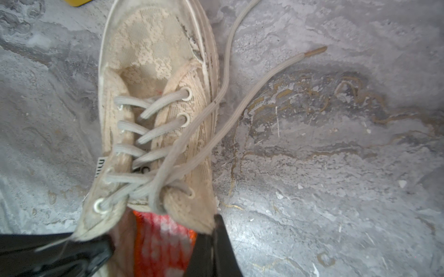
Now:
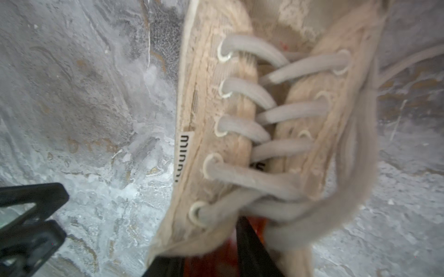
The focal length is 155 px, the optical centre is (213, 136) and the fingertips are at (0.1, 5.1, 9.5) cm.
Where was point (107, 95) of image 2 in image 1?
[76, 151]
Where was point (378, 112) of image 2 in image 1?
[262, 118]
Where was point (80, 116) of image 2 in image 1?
[57, 172]
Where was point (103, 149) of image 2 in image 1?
[76, 194]
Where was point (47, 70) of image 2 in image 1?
[34, 142]
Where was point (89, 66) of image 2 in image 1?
[63, 132]
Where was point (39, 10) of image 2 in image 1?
[30, 103]
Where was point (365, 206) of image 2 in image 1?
[283, 195]
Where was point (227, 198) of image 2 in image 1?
[117, 191]
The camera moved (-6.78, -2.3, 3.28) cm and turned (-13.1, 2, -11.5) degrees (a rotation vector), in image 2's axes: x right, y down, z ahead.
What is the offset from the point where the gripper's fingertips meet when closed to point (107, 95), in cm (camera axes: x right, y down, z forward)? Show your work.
Same point in image 1: (76, 151)
Lens distortion: small
With the camera's turn undone = (76, 151) rotated by (13.1, -2, 11.5) degrees = (66, 86)
Disparity in x = 66 - 107 = -41 px
Pixels from centre = 66 - 213 = -147 px
Depth = (focal length * move right - pixels from centre * move ahead) / disparity = (155 * (-6.78) - (-147) * 3.28) / (-41) = (-1050.9 - (-482.16)) / (-41) = -568.74 / (-41) = 13.9 cm
Right of the camera ~ -9.4 cm
Down from the camera ~ -3.4 cm
From the fingertips = (right, down, depth) - fingertips = (-9.4, -3.4, 13.9) - (0.1, 5.1, 9.5) = (-9.5, -8.5, 4.4) cm
If I closed now, would that point be between the fingertips? no
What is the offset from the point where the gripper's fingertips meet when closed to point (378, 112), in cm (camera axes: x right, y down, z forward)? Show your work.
Same point in image 1: (262, 118)
Lens distortion: small
With the camera's turn undone = (262, 118) rotated by (13.1, -2, 11.5) degrees = (265, 91)
Disparity in x = 265 - 378 = -113 px
Pixels from centre = 265 - 213 = 52 px
Depth = (focal length * move right - pixels from centre * move ahead) / disparity = (155 * (-6.78) - 52 * 3.28) / (-113) = (-1050.9 - 170.56) / (-113) = -1221.46 / (-113) = 10.8 cm
Right of the camera = (x - centre x) * depth / focal length = (378 - 213) * 10.8 / 155 = 11.5 cm
Down from the camera = (y - centre y) * depth / focal length = (112 - 136) * 10.8 / 155 = -1.7 cm
From the fingertips = (right, down, depth) - fingertips = (11.5, -1.7, 10.8) - (0.1, 5.1, 9.5) = (11.4, -6.8, 1.3) cm
If I closed now, would that point be between the fingertips? no
